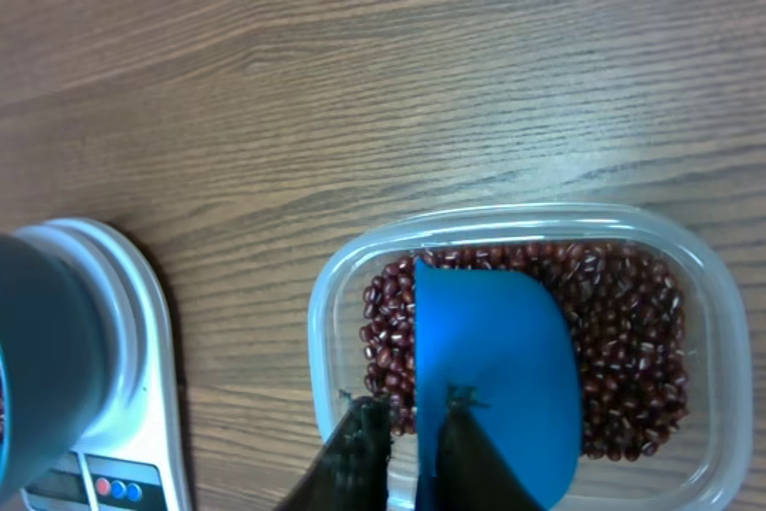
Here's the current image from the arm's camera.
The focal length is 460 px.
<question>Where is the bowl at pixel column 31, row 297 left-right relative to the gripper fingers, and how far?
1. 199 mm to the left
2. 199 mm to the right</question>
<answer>1</answer>
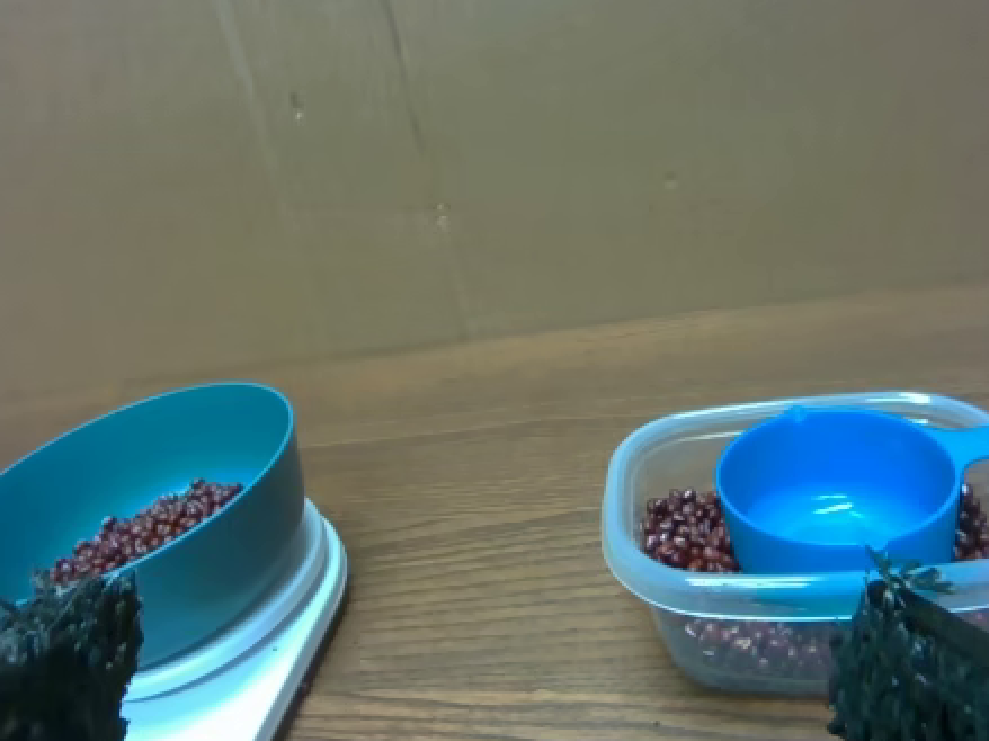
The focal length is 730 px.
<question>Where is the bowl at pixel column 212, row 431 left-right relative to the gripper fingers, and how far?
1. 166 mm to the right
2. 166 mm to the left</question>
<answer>2</answer>
